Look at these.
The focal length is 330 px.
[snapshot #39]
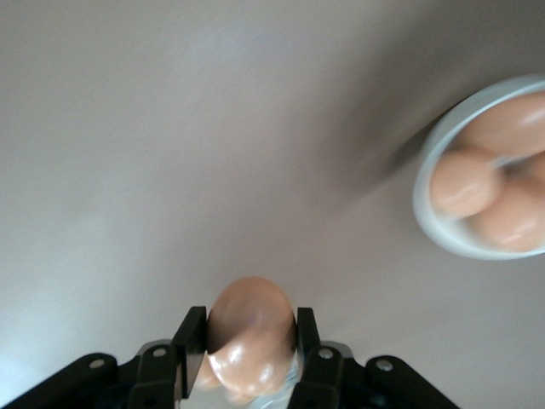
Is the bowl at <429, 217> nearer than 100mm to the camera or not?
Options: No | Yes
No
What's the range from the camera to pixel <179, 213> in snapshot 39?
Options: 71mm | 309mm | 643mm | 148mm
309mm
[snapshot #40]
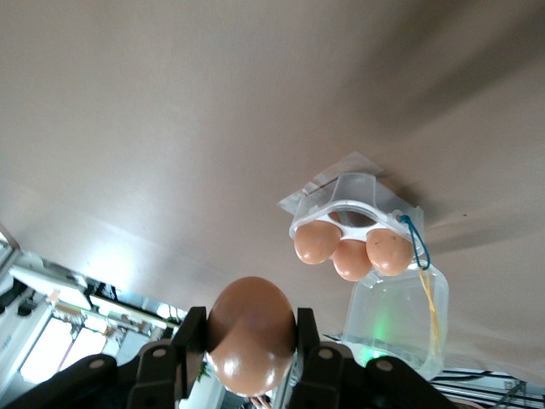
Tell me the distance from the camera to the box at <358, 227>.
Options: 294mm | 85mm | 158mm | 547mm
294mm
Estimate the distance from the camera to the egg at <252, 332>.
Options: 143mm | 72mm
143mm
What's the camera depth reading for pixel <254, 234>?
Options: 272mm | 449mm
449mm
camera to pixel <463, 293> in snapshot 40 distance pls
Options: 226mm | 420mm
420mm
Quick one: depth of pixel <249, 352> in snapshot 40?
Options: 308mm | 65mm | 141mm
141mm
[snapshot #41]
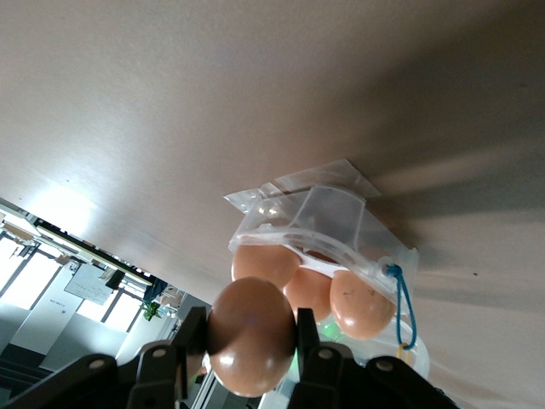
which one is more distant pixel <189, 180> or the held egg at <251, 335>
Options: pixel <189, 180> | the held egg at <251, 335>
pixel <189, 180>
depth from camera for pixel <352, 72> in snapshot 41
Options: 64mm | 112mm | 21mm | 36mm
112mm
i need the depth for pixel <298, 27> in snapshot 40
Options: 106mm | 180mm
180mm
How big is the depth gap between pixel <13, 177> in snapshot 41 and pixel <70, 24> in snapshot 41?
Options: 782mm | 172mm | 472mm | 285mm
472mm
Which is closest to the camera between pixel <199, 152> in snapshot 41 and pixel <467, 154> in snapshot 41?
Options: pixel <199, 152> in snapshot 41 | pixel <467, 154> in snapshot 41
pixel <467, 154> in snapshot 41
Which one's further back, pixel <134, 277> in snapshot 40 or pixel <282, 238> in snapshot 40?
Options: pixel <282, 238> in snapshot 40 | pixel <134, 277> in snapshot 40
pixel <134, 277> in snapshot 40
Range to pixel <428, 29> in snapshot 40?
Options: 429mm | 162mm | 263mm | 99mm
162mm
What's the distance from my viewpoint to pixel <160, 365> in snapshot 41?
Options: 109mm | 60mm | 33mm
109mm
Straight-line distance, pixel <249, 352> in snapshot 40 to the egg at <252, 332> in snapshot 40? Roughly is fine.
8mm.
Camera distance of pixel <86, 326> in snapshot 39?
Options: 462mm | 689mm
462mm
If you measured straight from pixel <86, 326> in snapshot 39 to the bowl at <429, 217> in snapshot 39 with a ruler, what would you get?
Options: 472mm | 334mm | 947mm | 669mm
472mm
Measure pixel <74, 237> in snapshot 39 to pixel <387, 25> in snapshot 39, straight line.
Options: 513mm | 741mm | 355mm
355mm
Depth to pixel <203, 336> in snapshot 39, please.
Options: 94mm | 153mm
153mm
